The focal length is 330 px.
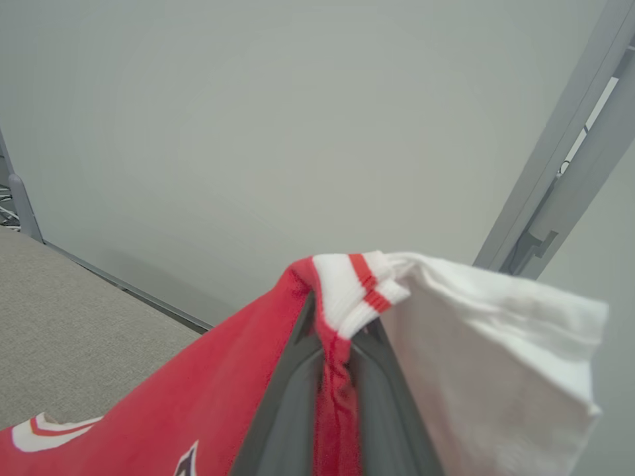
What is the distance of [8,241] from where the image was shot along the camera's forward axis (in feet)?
1.245

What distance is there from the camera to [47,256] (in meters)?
0.369

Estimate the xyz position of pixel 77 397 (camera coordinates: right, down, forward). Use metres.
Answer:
(-0.171, 0.113, 0.227)

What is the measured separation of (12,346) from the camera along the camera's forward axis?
0.835ft

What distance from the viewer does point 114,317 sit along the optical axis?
0.304 m

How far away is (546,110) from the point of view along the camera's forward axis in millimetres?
306

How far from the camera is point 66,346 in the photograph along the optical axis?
26.4 cm

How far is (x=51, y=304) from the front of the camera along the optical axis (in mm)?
302

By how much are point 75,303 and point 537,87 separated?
18.75 inches

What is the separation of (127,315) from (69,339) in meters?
0.049

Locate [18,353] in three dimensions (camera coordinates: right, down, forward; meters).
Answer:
(-0.232, 0.089, 0.250)

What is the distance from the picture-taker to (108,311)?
0.309 m

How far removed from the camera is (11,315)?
282 millimetres

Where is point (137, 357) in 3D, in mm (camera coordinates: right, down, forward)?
(-149, 99, 269)
